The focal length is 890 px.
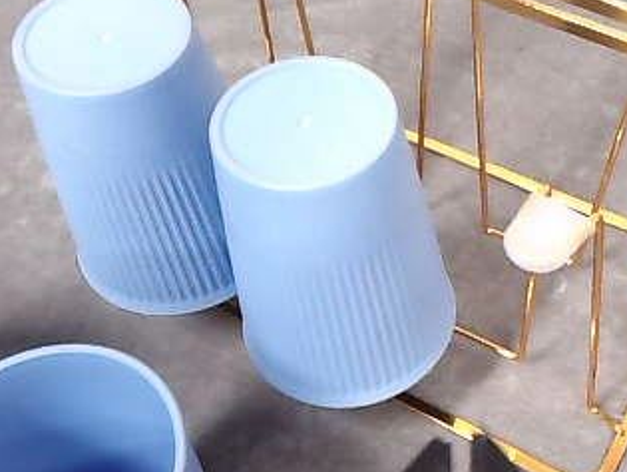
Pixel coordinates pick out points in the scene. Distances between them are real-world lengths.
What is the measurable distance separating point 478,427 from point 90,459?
0.485 ft

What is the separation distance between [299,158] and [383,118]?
2.8cm

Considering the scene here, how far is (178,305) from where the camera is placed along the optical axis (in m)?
0.37

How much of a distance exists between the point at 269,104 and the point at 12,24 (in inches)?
12.80

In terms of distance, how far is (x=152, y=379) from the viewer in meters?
0.28

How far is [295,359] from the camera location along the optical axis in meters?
0.32

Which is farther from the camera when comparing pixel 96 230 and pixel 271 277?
pixel 96 230

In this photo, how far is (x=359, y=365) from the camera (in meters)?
0.32

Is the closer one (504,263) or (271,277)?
(271,277)

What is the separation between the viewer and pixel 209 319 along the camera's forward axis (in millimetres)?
416

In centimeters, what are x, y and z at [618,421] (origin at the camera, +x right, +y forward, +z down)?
(12.3, 35.0, 7.5)

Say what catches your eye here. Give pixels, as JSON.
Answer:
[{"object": "rack", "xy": [600, 204]}]

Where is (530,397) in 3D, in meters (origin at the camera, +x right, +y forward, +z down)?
(0.090, 0.365, 0.068)

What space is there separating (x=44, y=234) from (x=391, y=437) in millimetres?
203

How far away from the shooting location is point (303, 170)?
26.5 cm

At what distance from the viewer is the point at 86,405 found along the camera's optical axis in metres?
0.31

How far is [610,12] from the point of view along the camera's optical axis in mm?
251

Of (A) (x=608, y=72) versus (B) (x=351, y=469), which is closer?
(B) (x=351, y=469)
